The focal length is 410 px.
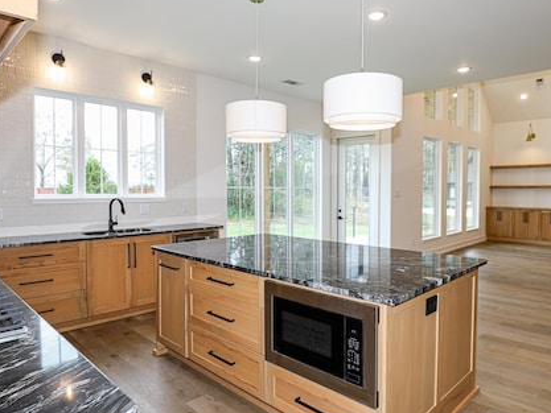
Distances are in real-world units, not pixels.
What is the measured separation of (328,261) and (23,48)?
140 inches

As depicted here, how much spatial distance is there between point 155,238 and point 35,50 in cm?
214

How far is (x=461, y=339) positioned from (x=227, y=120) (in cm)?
212

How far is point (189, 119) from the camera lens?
516 centimetres

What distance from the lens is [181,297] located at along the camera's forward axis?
294cm

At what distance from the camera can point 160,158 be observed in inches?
195

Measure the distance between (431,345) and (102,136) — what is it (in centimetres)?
395

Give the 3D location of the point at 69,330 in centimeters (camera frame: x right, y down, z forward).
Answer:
(-188, 113, 381)

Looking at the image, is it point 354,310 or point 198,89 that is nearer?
point 354,310

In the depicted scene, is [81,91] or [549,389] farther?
[81,91]

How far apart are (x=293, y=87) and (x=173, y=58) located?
6.30 ft

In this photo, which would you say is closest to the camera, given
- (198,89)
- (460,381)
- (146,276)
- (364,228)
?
(460,381)

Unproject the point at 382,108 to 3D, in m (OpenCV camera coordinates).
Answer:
(0.56, -0.51, 2.10)

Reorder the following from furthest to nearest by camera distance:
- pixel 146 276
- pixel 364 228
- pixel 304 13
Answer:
pixel 364 228 > pixel 146 276 > pixel 304 13

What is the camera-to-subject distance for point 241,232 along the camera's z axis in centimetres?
588

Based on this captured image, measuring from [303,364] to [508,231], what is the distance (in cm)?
940

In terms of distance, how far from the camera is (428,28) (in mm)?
3665

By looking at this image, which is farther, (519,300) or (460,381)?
(519,300)

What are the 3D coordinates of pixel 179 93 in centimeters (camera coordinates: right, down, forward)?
(-119, -141, 506)

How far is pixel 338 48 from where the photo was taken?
4.24 metres

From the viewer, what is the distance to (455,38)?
3.91 metres

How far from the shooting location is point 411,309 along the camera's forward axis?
1.88 meters

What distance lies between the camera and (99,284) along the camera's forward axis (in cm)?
392
